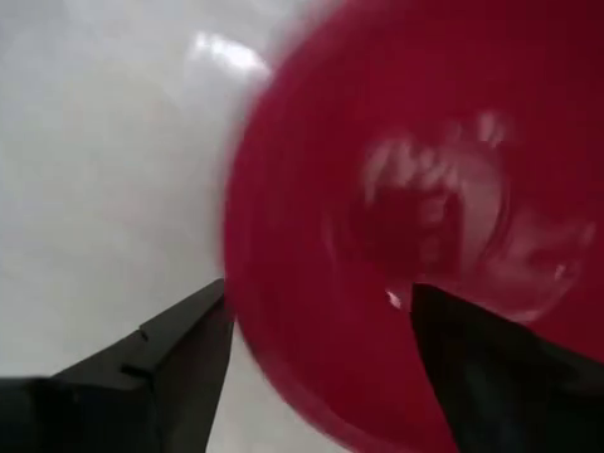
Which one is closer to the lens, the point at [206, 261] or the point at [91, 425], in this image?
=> point at [91, 425]
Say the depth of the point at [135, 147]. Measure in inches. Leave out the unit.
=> 5.3
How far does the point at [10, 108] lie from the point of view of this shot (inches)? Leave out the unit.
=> 5.1
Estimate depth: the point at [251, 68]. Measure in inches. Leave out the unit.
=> 5.3
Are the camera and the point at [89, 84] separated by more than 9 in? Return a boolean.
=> False
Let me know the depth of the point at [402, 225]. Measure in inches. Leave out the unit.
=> 5.4
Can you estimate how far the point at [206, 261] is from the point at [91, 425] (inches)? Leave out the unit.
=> 4.0
